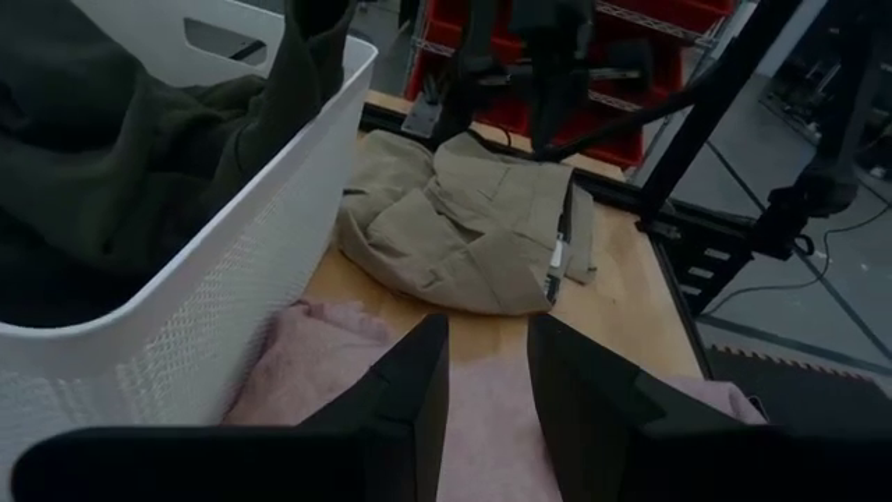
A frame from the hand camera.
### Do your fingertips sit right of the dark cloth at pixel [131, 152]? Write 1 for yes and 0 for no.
1

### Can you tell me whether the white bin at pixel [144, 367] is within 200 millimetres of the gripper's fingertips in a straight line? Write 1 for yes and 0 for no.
1

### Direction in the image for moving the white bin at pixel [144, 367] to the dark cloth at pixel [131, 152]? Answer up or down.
up

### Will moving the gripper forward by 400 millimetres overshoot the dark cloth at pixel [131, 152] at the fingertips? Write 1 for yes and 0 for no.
1

